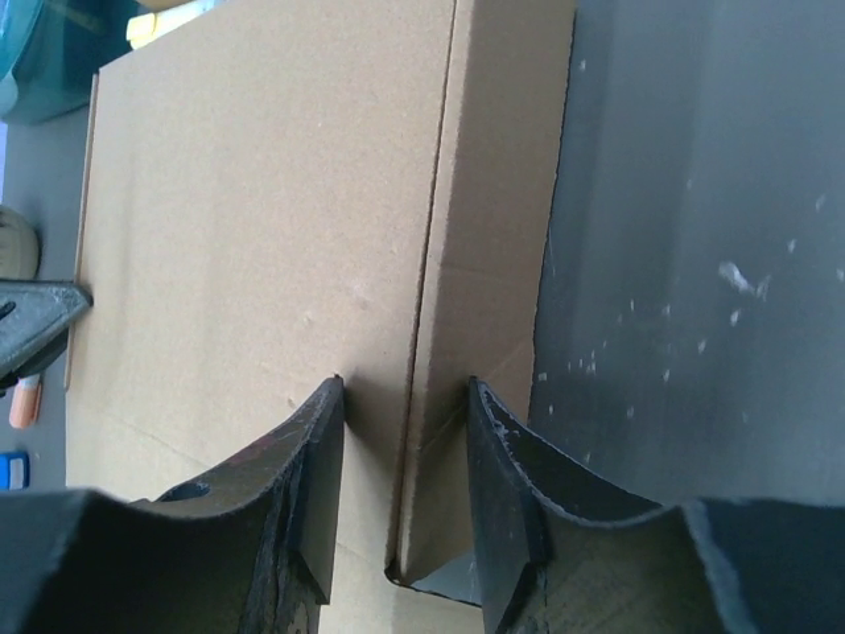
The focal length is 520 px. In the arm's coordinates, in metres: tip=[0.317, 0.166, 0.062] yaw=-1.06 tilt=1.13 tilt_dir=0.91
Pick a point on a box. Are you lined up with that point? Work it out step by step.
Box: pixel (318, 194)
Spot straight below the gripper: (409, 391)
Error right in the picture ≈ -0.025 m
Error up in the picture ≈ 0.060 m
Picture right, in the arm's axes = (cos(yaw), sin(yaw)) = (cos(-1.06), sin(-1.06)) = (0.489, -0.872)
Picture up, in the arm's axes = (-sin(yaw), cos(yaw)) = (0.872, 0.489)
Move = error right × picture right + error up × picture up = -0.025 × (0.489, -0.872) + 0.060 × (0.872, 0.489) = (0.040, 0.051) m
Target = tip + move = (0.317, 0.166) + (0.040, 0.051) = (0.357, 0.217) m
Distance to move = √(0.040² + 0.051²) = 0.065 m
Lined up (within 0.02 m)? 0.065 ≥ 0.02, so no
